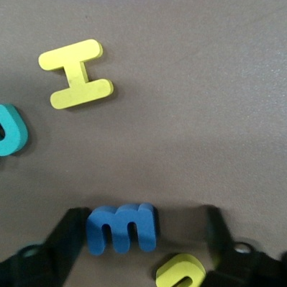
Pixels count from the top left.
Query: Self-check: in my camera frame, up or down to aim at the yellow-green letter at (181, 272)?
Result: down
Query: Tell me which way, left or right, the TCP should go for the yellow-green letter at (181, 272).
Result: right
